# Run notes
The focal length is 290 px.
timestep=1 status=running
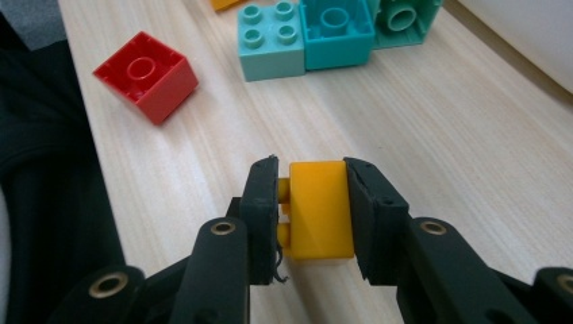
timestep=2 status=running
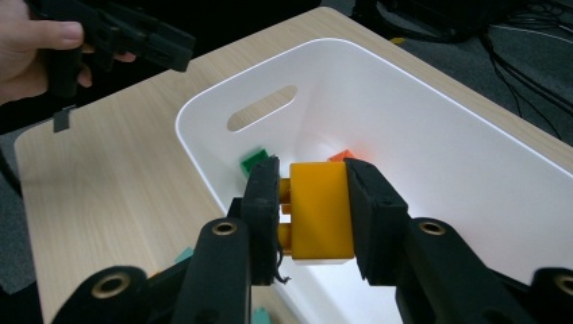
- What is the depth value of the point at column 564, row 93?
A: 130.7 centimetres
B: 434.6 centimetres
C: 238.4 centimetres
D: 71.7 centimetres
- A
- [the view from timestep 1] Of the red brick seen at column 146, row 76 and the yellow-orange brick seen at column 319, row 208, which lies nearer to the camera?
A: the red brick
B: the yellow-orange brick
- B
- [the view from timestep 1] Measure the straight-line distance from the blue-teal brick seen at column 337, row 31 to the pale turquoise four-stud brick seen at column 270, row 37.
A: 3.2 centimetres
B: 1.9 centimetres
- A
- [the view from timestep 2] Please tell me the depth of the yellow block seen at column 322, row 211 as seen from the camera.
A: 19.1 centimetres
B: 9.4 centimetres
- B
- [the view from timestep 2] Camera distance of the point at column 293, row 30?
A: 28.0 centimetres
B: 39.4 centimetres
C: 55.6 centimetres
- C
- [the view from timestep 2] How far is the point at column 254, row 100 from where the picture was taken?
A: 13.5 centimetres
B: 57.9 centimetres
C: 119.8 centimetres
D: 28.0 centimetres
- D
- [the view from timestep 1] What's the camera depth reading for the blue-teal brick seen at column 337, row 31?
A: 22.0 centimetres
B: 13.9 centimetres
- B
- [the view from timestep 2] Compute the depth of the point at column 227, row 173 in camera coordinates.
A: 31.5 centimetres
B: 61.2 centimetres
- A
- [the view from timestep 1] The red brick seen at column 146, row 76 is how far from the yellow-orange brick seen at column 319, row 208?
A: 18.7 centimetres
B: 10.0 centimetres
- B
